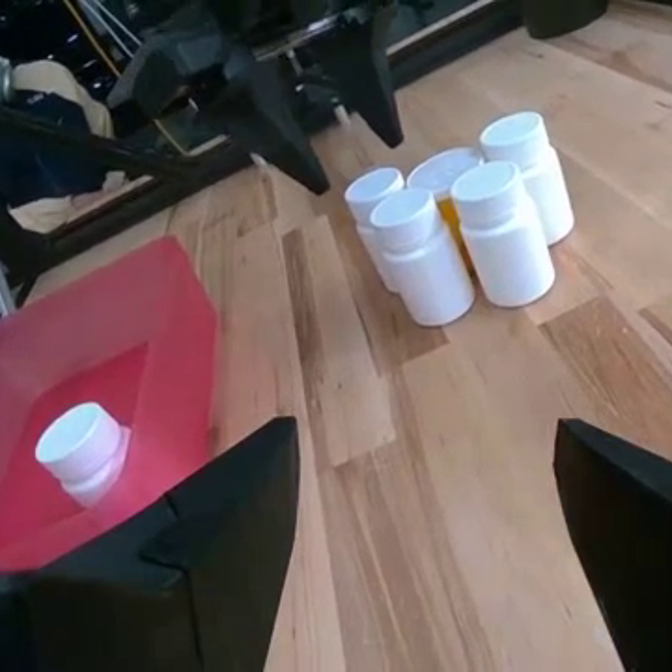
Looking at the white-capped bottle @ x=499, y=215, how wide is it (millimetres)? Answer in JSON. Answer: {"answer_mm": 38}
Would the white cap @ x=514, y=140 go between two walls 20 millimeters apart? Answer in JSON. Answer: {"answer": false}
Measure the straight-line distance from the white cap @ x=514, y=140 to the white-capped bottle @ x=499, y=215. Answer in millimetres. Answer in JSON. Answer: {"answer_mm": 55}
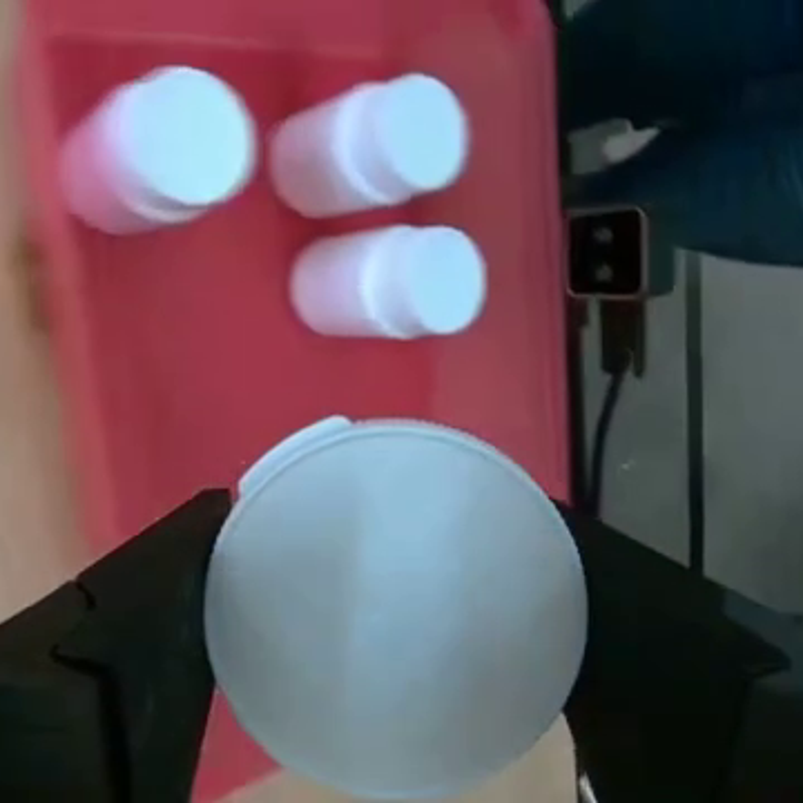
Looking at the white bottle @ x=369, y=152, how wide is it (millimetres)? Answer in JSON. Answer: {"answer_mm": 39}
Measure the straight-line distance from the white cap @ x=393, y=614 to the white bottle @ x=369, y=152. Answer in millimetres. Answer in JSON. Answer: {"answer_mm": 184}
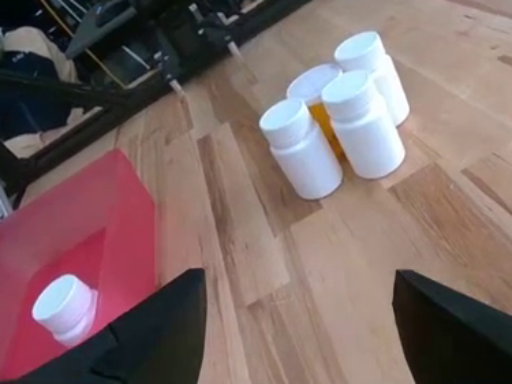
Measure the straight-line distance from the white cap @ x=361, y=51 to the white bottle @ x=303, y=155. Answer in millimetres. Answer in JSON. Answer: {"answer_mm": 87}
